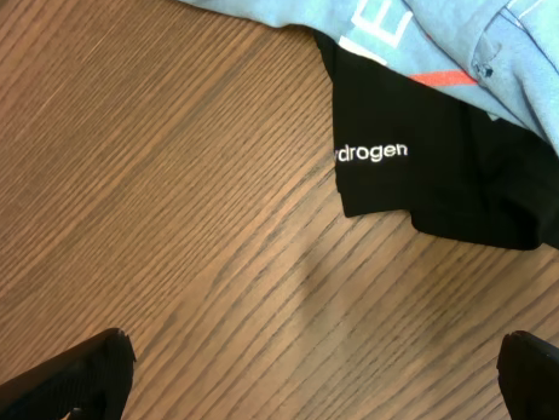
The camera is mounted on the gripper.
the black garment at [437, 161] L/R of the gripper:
right
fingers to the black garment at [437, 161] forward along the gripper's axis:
135 millimetres
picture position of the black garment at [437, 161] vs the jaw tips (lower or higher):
higher
